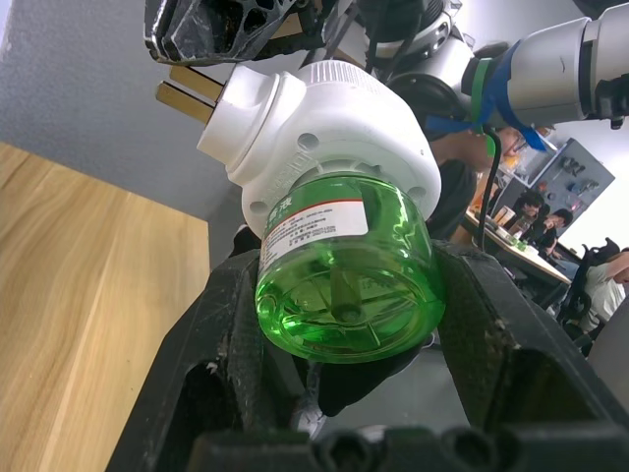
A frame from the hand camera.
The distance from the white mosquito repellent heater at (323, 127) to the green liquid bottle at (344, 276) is 40 millimetres.
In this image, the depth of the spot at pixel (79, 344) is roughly 265 millimetres.
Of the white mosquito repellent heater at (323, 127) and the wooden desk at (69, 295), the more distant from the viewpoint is the wooden desk.
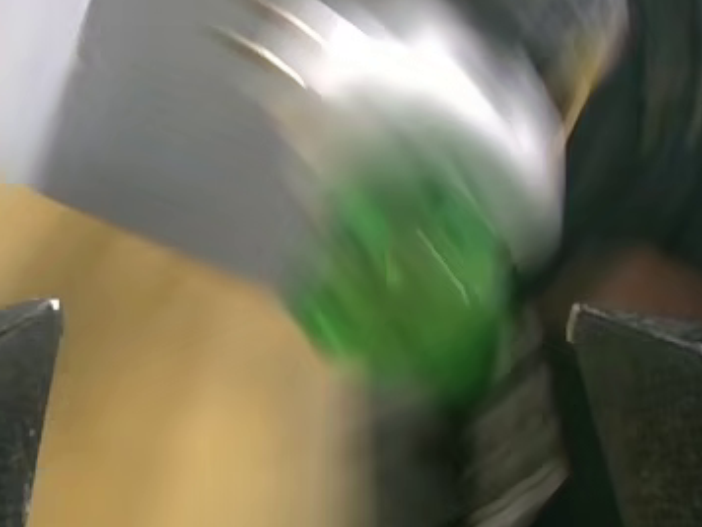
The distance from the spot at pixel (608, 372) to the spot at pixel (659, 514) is 19 millimetres.
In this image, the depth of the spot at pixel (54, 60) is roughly 640 millimetres.
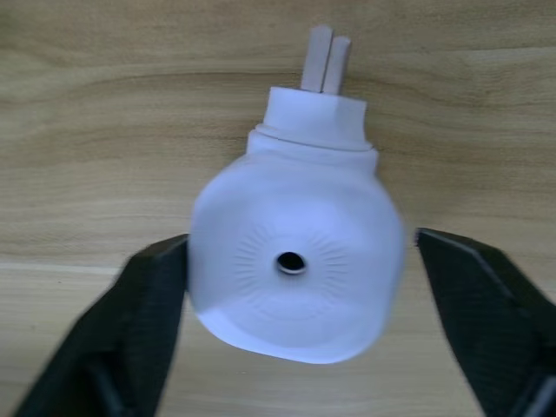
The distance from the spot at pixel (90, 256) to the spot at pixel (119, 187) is 34 millimetres.
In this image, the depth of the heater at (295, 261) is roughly 89 millimetres.
